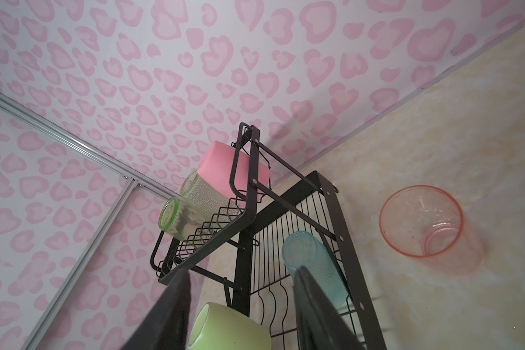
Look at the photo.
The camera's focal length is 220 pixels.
Query: If y coordinates were measured upward from the bottom edge of the photo, which of the translucent pink-orange cup at (426, 229) or the yellow-green cup at (222, 330) would have the larger y?
Result: the translucent pink-orange cup
Query: Looking at a see-through print of this image from the printed side, is the translucent pink-orange cup at (426, 229) to the left or right of the yellow-green cup at (222, 330)?
Result: right
Query: When the translucent pink-orange cup at (426, 229) is pulled away from the yellow-green cup at (222, 330), which side of the translucent pink-orange cup at (426, 229) goes last, right or left?
Result: left
Query: Scanning this photo from bottom to top, which of the yellow-green cup at (222, 330) or the translucent pink-orange cup at (426, 229) do you reach last?
Result: the translucent pink-orange cup
